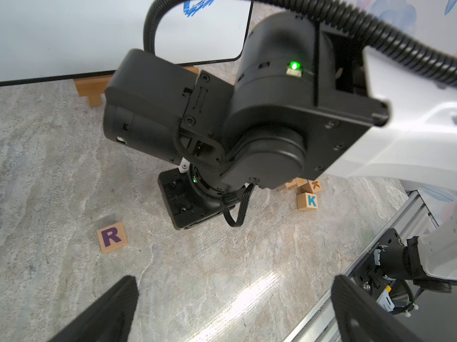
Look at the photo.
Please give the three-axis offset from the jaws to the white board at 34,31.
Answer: left 23.7 cm, up 11.4 cm, forward 22.0 cm
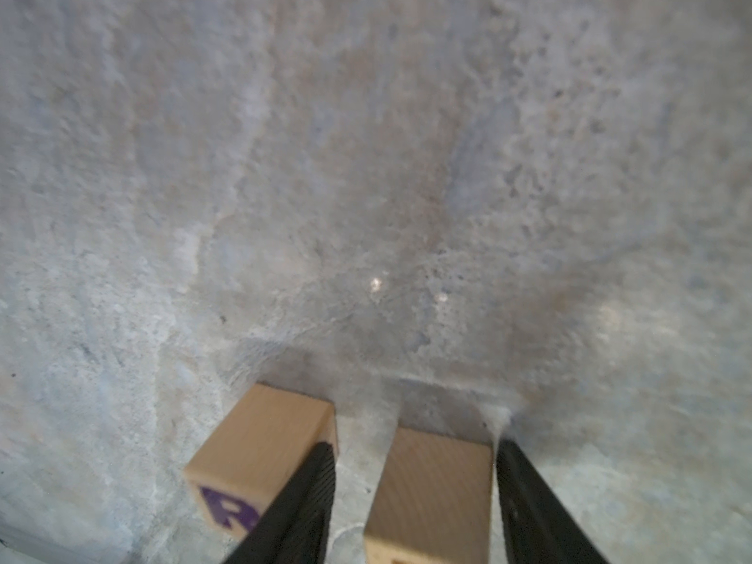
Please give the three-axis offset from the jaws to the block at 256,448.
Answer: left 4.5 cm, up 0.9 cm, back 0.4 cm
